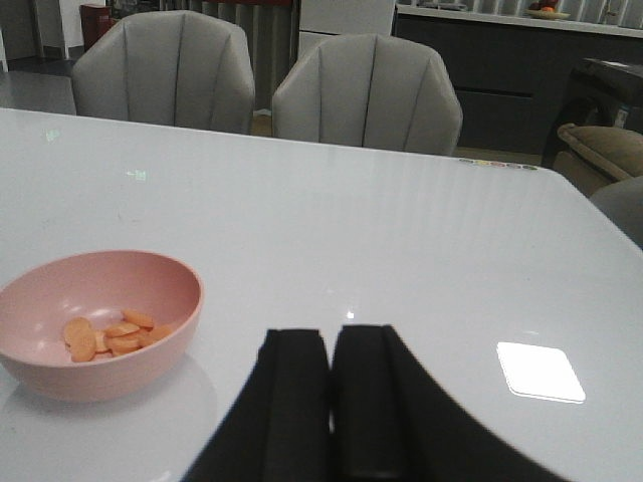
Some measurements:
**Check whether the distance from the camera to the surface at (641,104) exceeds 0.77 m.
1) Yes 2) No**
1

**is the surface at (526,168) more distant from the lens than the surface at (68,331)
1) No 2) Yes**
2

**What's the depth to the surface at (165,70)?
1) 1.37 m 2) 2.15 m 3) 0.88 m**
1

